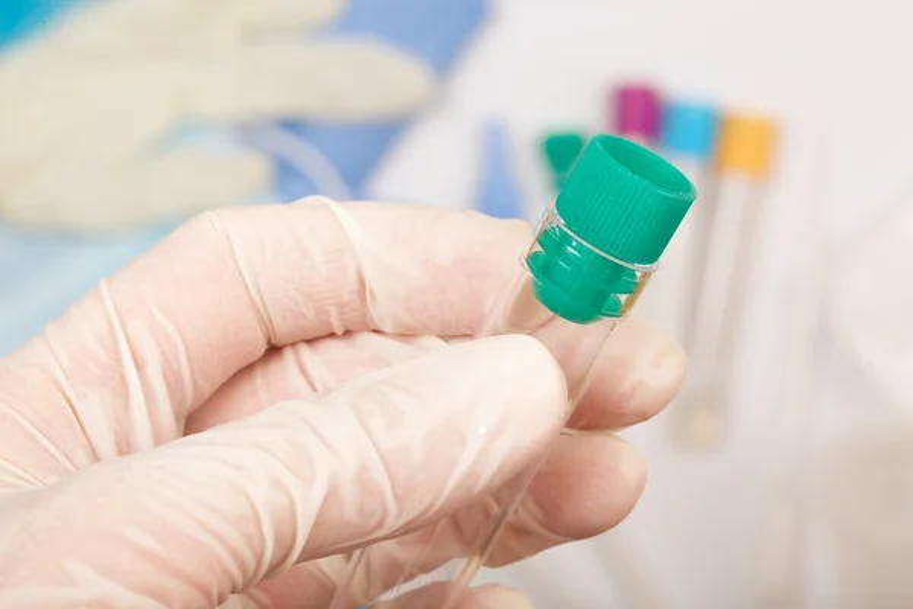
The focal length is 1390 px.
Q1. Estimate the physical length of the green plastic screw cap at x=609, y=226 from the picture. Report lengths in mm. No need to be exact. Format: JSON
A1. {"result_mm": 27}

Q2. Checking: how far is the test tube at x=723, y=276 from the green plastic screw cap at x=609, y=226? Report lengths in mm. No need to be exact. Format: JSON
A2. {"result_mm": 171}

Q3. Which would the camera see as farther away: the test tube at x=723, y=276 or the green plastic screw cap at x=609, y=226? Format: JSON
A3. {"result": "test tube"}

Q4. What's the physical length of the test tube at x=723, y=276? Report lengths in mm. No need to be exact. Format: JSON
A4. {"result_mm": 86}

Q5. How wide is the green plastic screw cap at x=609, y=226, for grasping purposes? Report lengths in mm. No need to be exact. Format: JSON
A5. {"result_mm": 17}

